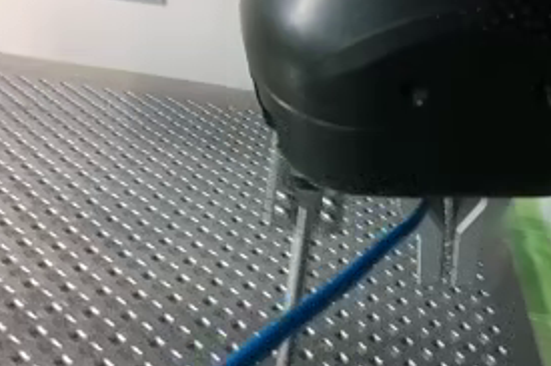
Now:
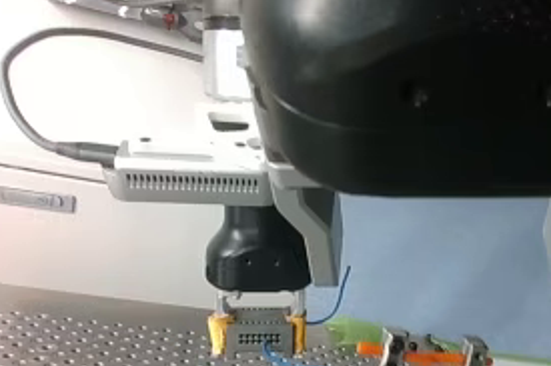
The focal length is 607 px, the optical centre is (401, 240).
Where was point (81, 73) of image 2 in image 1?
out of view
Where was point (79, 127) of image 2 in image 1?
out of view
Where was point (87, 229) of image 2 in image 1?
[177, 19]
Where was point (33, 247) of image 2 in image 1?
[134, 37]
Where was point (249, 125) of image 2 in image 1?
out of view
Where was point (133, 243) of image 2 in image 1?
[219, 34]
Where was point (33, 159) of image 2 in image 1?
out of view
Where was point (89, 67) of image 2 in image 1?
out of view
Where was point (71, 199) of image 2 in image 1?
out of view
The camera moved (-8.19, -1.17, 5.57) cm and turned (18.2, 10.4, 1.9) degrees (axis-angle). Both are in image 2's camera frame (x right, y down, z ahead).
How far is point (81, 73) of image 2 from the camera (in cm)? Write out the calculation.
In image 1: out of view, so can't triangulate
Depth ≈ 100.7 cm
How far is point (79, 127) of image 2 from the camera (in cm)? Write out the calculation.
In image 1: out of view, so can't triangulate
Depth ≈ 102.7 cm
